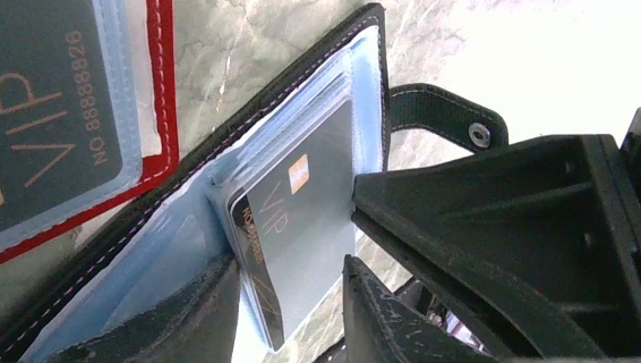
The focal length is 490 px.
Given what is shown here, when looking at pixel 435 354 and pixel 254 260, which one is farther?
pixel 254 260

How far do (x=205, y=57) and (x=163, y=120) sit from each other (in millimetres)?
19

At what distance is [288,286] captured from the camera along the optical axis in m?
0.17

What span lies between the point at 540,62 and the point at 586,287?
12.12 inches

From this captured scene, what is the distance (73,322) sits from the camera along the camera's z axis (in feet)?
0.35

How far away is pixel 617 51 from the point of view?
59.5 centimetres

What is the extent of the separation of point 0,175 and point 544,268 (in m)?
0.14

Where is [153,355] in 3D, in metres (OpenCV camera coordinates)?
(-0.025, 0.026, 0.071)

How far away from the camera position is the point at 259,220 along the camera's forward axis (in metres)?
0.14

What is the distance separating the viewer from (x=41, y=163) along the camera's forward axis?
0.08 meters

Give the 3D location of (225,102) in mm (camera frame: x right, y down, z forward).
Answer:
(-24, -20, 125)

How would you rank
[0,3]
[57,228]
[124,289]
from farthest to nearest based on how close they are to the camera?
[124,289]
[57,228]
[0,3]

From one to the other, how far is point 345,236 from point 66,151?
12.5 centimetres

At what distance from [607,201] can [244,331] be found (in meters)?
0.12

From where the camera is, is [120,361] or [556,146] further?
[556,146]

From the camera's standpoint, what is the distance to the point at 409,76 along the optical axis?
20.8 centimetres

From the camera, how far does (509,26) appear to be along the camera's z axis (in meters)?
0.29

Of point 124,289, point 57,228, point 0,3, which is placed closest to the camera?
point 0,3

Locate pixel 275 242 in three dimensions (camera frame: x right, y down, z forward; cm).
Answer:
(-1.4, 1.9, 15.3)

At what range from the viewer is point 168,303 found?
0.10 m

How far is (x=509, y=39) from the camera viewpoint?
0.30 metres

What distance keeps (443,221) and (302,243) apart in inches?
1.87

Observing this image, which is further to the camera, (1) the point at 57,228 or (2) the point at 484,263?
(2) the point at 484,263
